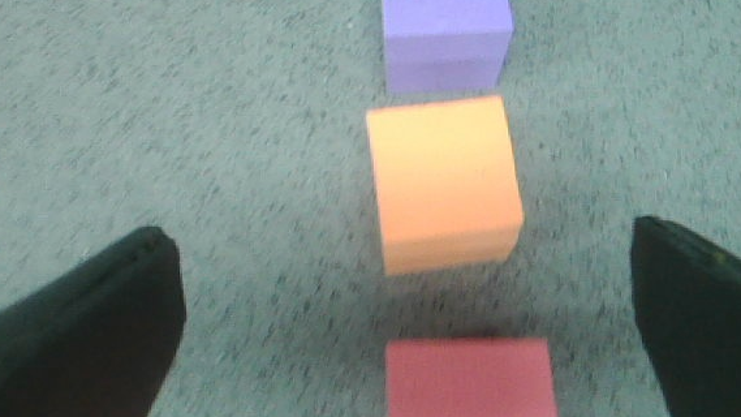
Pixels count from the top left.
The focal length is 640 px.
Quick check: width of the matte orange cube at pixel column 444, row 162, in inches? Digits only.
2.3
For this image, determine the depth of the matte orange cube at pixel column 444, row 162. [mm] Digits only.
266
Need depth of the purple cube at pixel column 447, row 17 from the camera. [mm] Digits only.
299
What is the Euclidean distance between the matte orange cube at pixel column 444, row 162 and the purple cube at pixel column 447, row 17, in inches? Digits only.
2.9
